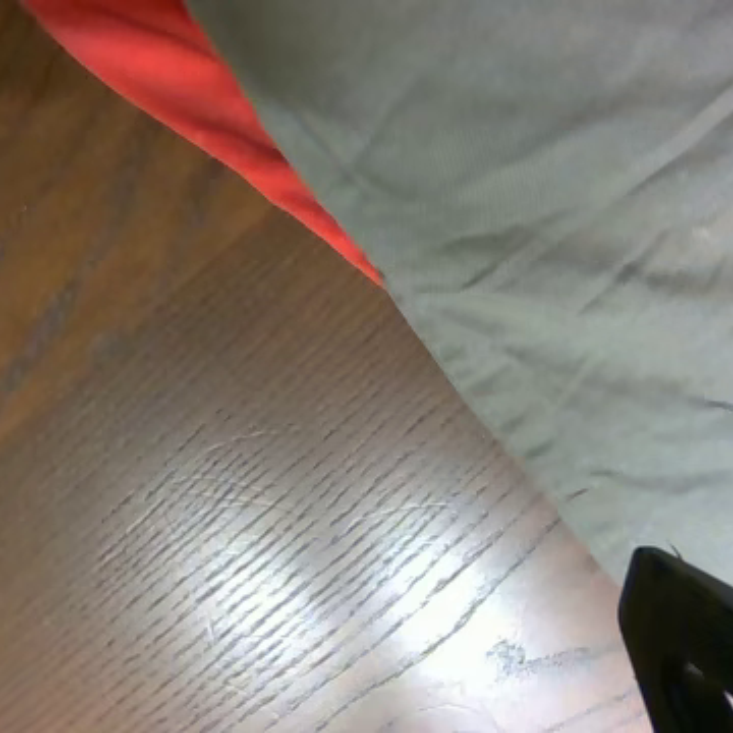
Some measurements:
Query: If the gripper were to line up with the red garment at (x=137, y=39), would it shift left or right?
Result: Left.
Query: How far sideways, vertically and forward or back is the khaki-grey garment at (x=630, y=180) from the tool tip in centimeters?
Result: Approximately 9.9 cm to the right, 4.0 cm up and 12.7 cm forward.
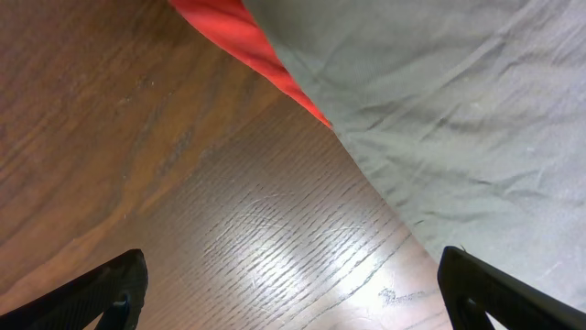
Query: If the gripper were to line up with the red garment at (x=221, y=17), would it shift left or right?
Result: Left.
Query: How far sideways, vertically and forward or back is the khaki-grey garment at (x=442, y=81) from the tool tip in centimeters?
Result: Approximately 9.9 cm to the right, 4.0 cm up and 12.7 cm forward.
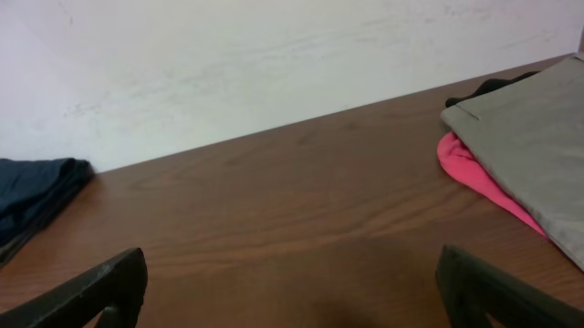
Query: If the gripper were to line up with the red garment at (x=461, y=165), would it shift left or right?
Result: Right.
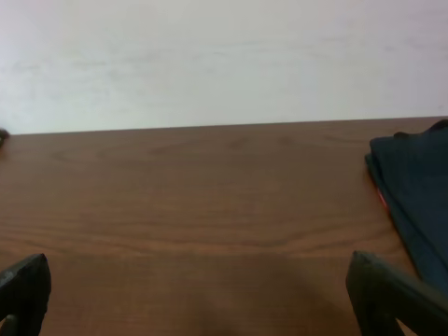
Query: If the gripper were to line up with the blue fabric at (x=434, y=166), would it shift left or right?
Result: Right.
